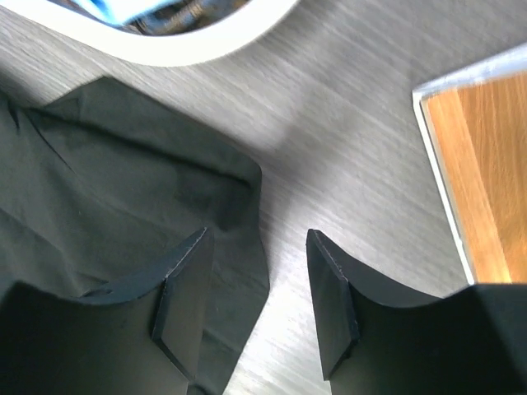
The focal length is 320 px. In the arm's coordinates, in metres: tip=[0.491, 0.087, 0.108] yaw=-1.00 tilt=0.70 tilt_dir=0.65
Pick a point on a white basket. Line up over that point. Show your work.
White basket: at (220, 39)
Going straight down, the gripper lands at: (269, 201)
Offset right in the image ≈ -0.015 m
Offset up in the image ≈ 0.084 m
Image right, in the arm's axes = (cos(yaw), sin(yaw)) = (cos(-1.00), sin(-1.00)) = (0.540, -0.841)
Image up, in the arm's axes = (-sin(yaw), cos(yaw)) = (0.841, 0.540)
Move = offset right · image right + offset up · image up = -0.015 · (0.540, -0.841) + 0.084 · (0.841, 0.540) = (0.063, 0.058) m
New position = tip + move = (0.491, 0.087) + (0.063, 0.058) = (0.554, 0.145) m
Length of the move = √(0.063² + 0.058²) = 0.086 m
Lined up before moving (within 0.02 m)? 0.086 ≥ 0.02, so no
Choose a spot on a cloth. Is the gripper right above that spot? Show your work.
Cloth: at (112, 176)
Going straight down, the gripper lands at: (269, 201)
Offset right in the image ≈ -0.114 m
Offset up in the image ≈ 0.017 m
Image right, in the arm's axes = (cos(yaw), sin(yaw)) = (cos(-1.00), sin(-1.00)) = (0.540, -0.841)
Image up, in the arm's axes = (-sin(yaw), cos(yaw)) = (0.841, 0.540)
Move = offset right · image right + offset up · image up = -0.114 · (0.540, -0.841) + 0.017 · (0.841, 0.540) = (-0.047, 0.105) m
New position = tip + move = (0.491, 0.087) + (-0.047, 0.105) = (0.444, 0.192) m
Length of the move = √((-0.047)² + 0.105²) = 0.115 m
Lined up (within 0.02 m)? 0.115 ≥ 0.02, so no
